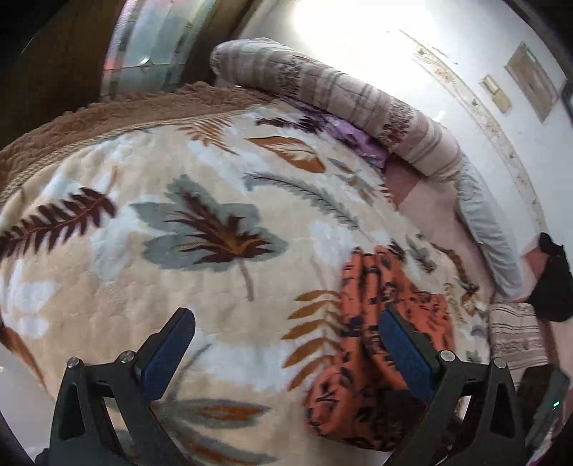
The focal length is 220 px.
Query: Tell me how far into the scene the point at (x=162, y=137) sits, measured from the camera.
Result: 24.2 centimetres
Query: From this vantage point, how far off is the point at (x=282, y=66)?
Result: 39.7 centimetres
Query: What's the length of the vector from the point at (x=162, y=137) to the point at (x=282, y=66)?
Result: 36.1 centimetres
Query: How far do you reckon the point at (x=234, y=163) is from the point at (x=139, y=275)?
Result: 21.0 centimetres
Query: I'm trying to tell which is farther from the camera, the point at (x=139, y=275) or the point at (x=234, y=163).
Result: the point at (x=234, y=163)
